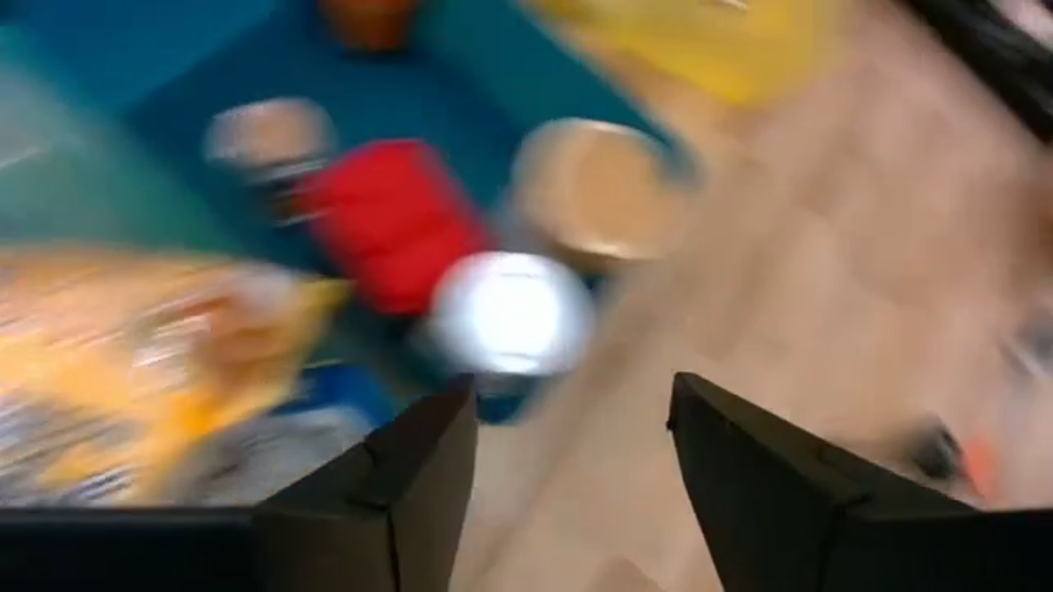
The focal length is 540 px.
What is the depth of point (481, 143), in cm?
32.0
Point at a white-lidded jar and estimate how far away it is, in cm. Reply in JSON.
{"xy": [514, 313], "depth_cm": 18.6}
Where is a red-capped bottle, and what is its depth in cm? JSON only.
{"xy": [395, 222], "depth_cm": 20.6}
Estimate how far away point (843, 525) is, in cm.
5.7
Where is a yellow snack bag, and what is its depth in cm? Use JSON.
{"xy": [148, 356], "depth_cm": 16.0}
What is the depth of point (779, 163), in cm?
39.8
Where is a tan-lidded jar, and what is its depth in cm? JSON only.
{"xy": [601, 188], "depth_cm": 20.6}
